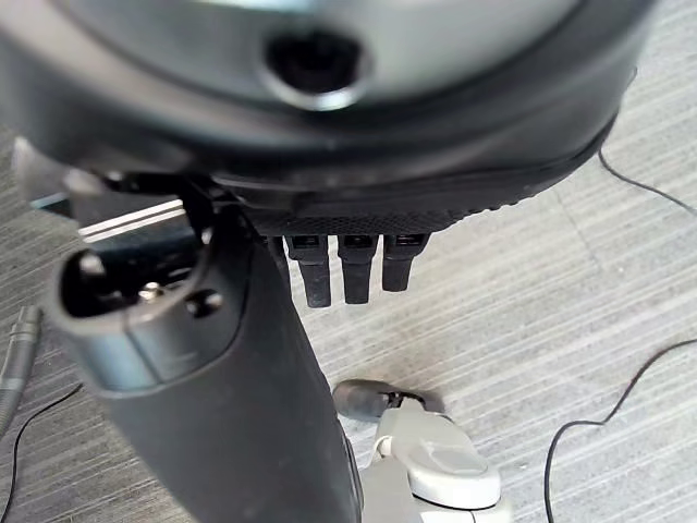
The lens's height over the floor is 65 cm.
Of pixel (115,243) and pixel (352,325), pixel (352,325) is lower.
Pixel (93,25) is 62 cm above the floor.
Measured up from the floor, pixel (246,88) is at 61 cm.
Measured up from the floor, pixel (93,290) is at 60 cm.
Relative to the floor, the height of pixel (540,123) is 60 cm.
